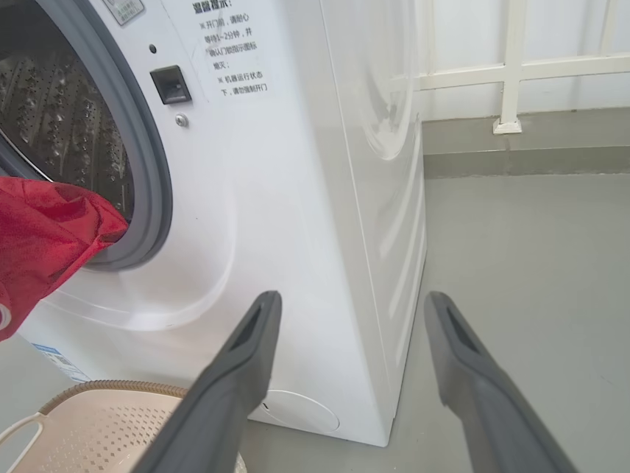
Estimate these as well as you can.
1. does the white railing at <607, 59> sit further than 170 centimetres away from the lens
No.
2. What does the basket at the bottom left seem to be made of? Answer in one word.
Plastic
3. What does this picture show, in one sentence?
Two dark gripper fingers are in front of a white washing machine with red fabric at its round opening, a perforated basket below it, and a grey floor with a white railing behind.
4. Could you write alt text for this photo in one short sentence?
A red cloth hangs out of the open door of a white front-loading washing machine, above a laundry basket.
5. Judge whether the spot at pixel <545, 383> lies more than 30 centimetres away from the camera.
Yes.
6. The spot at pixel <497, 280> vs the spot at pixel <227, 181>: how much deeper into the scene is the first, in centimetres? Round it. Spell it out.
Thirty-five centimetres.
